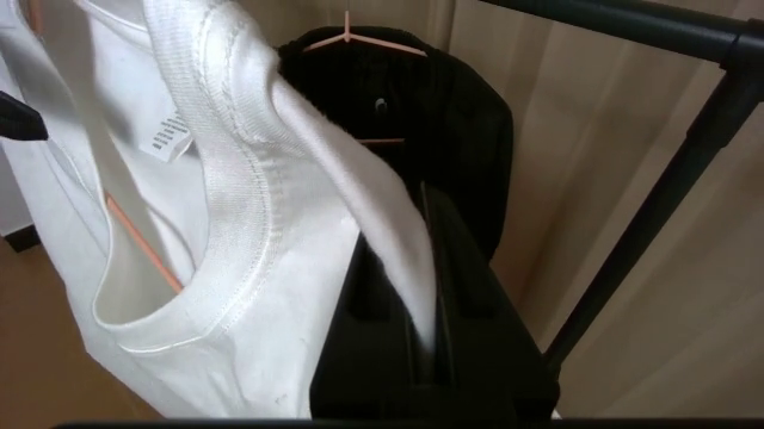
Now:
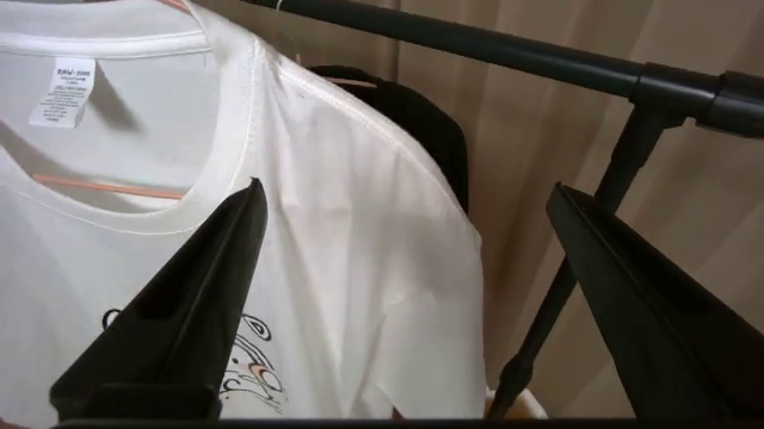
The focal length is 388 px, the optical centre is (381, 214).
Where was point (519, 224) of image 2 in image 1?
[559, 224]
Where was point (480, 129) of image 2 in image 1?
[529, 118]
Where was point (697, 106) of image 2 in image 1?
out of view
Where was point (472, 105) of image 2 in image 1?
[523, 92]
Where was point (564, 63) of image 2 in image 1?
[642, 20]
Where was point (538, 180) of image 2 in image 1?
[586, 178]
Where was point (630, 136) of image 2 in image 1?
[712, 109]
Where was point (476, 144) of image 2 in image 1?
[523, 135]
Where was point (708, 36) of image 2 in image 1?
out of view
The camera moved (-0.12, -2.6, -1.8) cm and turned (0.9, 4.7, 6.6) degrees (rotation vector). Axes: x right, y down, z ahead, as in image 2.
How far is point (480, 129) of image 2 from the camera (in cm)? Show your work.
Match in image 1: (529, 118)
Lens distortion: small
Corrected for the turn = (529, 118) rotated by (-0.9, -4.7, -6.6) degrees = (482, 113)
Shift in y = 113 - 129 = -16 px
Pixels from centre = 113 - 214 = -101 px
Depth = (focal length * move down - pixels from centre * move ahead) / shift = (388 * (-2.6) - (-101) * (-1.8)) / (-16) = (-1008.8 - 181.8) / (-16) = -1190.6 / (-16) = 74.4 cm
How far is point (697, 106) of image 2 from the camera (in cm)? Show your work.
Match in image 1: out of view, so can't triangulate
Depth ~ 22.5 cm
